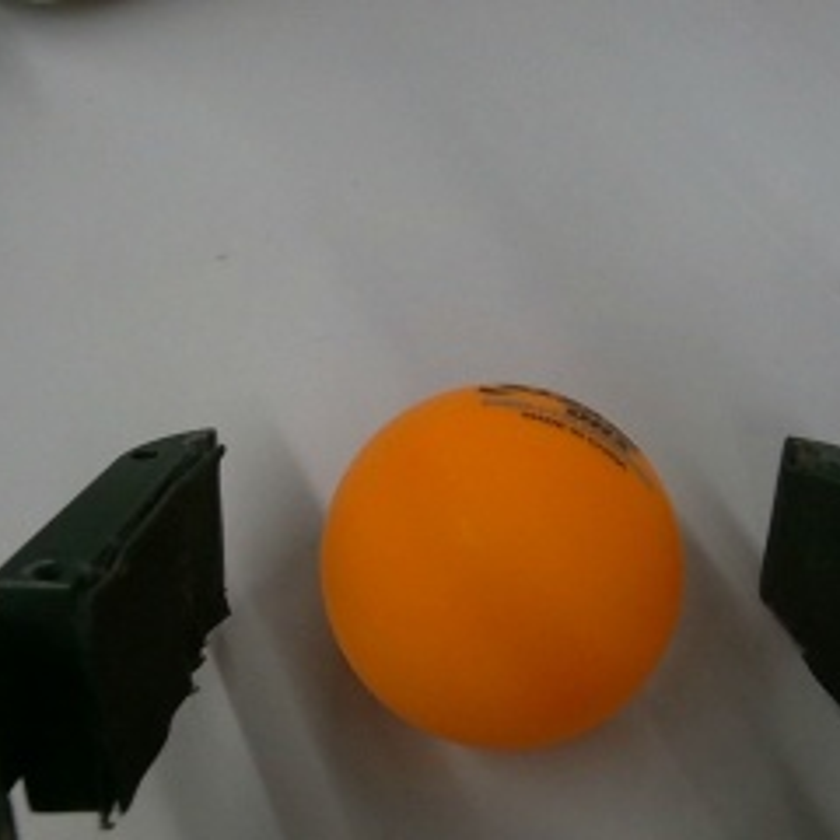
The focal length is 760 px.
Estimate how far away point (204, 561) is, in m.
0.082
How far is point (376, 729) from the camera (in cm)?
9.9
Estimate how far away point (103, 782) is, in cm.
6.2
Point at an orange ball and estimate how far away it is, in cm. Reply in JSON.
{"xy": [498, 540], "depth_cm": 7.2}
